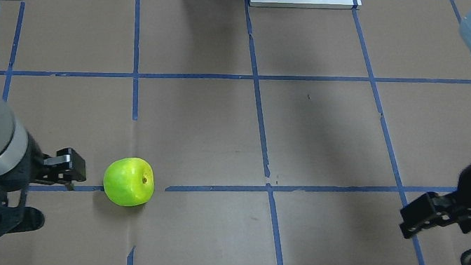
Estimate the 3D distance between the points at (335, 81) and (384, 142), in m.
0.153
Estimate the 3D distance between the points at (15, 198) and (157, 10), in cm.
48.9
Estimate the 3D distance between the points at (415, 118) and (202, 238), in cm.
48.9
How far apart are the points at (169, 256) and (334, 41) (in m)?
0.574
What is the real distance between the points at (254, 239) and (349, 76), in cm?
40.2
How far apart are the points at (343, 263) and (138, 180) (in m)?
0.365
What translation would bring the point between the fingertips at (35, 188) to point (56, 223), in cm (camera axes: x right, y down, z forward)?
-0.3, 8.0, 13.6
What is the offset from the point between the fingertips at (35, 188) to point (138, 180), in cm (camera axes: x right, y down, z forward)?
13.5, 0.4, 11.1
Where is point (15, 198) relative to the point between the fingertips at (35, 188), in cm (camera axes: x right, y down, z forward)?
-7.9, 4.0, 15.8
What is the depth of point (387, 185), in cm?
87.4
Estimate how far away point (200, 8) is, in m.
1.065
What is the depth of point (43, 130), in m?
0.903
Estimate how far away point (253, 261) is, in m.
0.800
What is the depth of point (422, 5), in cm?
109.6
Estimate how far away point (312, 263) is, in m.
0.801
